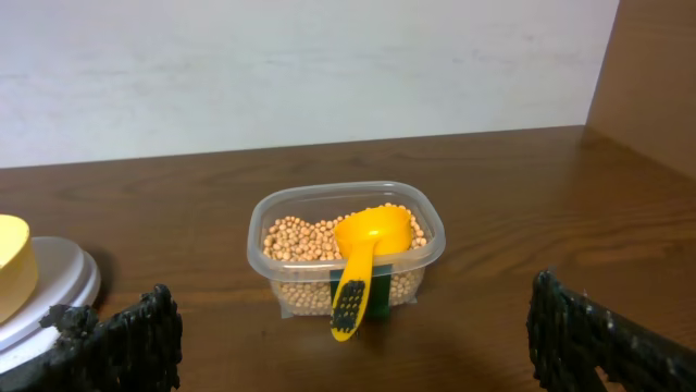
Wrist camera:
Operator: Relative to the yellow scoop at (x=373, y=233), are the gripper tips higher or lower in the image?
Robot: The gripper tips are lower in the image.
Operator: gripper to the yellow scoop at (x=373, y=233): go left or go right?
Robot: Pretty sure it's right.
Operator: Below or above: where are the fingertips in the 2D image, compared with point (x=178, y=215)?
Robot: In the 2D image, the fingertips are below point (x=178, y=215).
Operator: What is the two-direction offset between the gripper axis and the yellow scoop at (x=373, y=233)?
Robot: The gripper should go 2.1 centimeters right and 7.2 centimeters down.
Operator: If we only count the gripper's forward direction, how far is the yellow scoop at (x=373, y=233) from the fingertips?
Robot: 16.7 centimeters along the approach axis.
